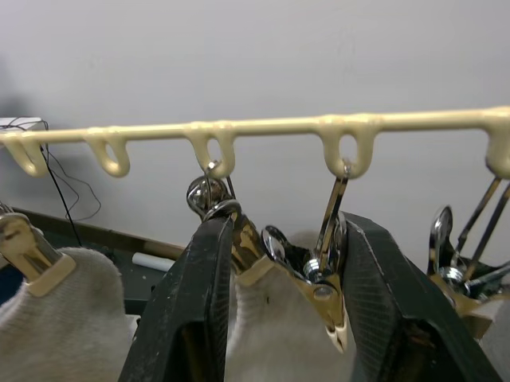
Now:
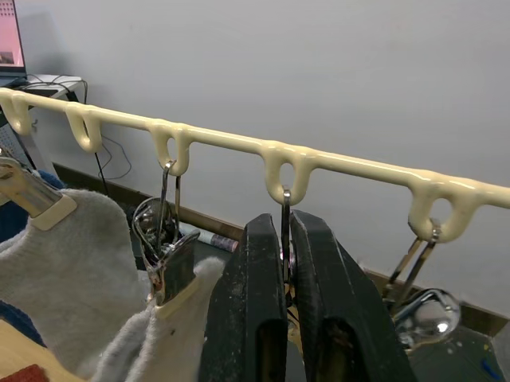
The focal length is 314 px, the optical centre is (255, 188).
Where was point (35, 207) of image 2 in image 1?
moved
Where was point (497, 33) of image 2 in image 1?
[444, 48]
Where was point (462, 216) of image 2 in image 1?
moved
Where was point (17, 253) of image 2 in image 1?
moved
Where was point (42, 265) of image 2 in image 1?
moved
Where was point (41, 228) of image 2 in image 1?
moved
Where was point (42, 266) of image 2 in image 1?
moved
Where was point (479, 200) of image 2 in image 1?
moved
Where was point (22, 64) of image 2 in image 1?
out of view
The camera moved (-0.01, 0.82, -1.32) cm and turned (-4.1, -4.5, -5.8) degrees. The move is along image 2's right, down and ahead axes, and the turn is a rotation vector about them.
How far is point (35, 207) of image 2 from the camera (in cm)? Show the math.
Same point in image 1: it moved, so can't triangulate
Estimated depth ~ 14.6 cm
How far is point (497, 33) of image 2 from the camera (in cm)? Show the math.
Same point in image 1: (444, 48)
Lens distortion: small
Corrected for the turn = (444, 48) rotated by (4.1, 4.5, 5.8) degrees = (503, 35)
Shift in x = 503 - 497 = 6 px, too small to triangulate
Estimated depth ~ 59.4 cm
